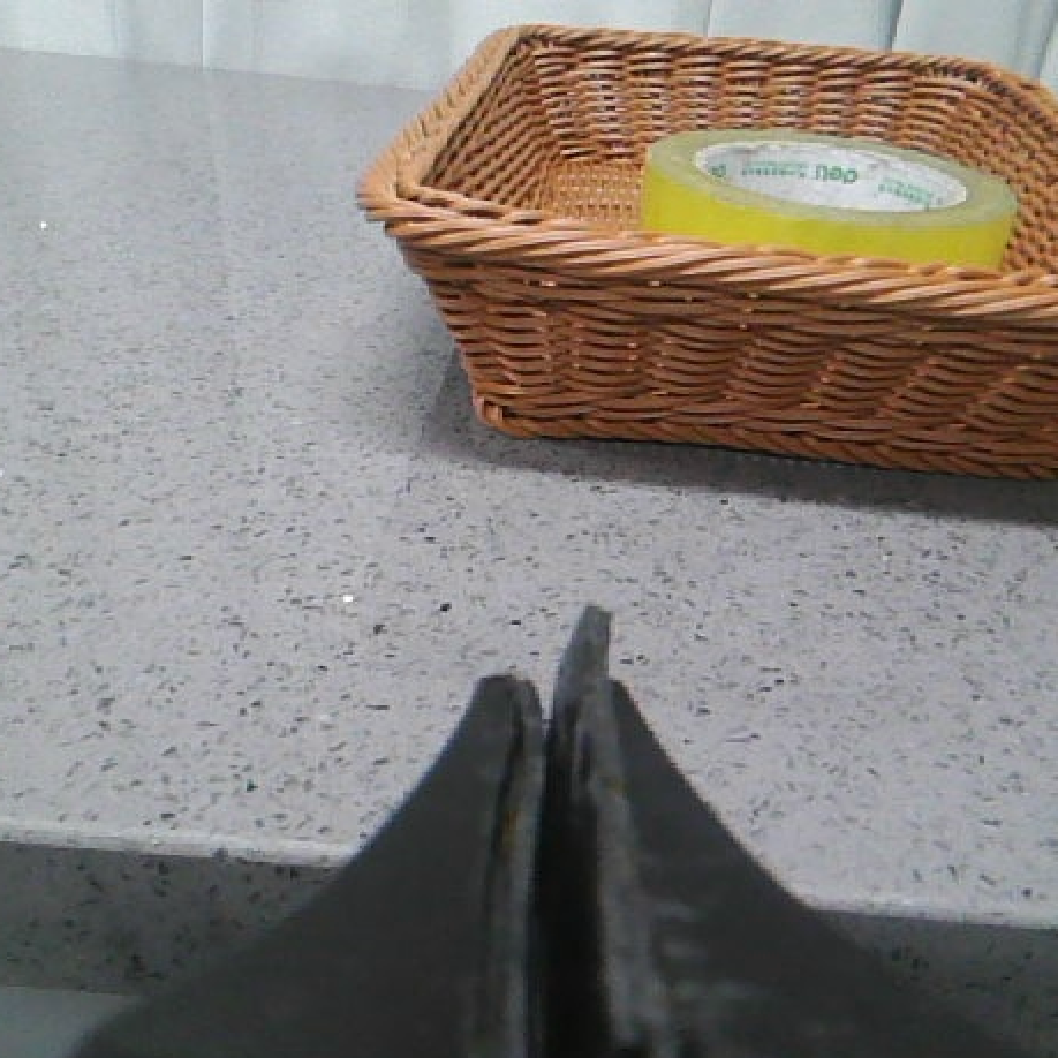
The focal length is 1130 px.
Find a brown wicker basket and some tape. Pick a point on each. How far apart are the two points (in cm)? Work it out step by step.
Brown wicker basket: pixel (598, 328), depth ≈ 27.5 cm
Tape: pixel (711, 194), depth ≈ 30.8 cm
Gap across the image ≈ 5.2 cm
Depth gap = 30.8 − 27.5 = 3.3 cm
Straight-line distance = √(gap across the image² + depth gap²) = √(5.2² + 3.3²) = 6.2 cm
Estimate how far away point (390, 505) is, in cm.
27.7
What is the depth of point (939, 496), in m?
0.305
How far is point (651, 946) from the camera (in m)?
0.063
